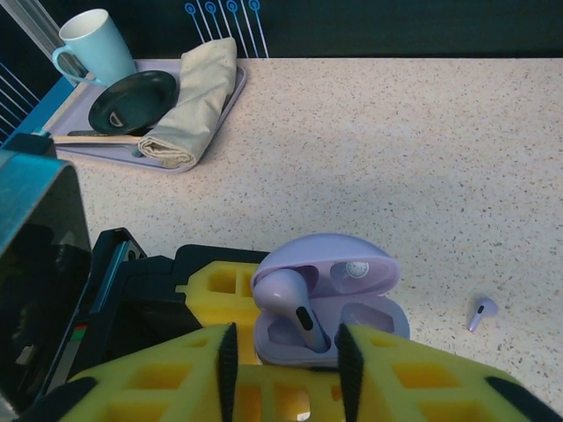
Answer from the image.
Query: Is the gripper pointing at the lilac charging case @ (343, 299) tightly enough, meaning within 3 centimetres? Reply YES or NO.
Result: YES
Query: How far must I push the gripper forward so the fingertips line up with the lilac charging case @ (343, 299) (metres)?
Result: 0.02 metres
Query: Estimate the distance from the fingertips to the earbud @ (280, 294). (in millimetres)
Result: 14 millimetres
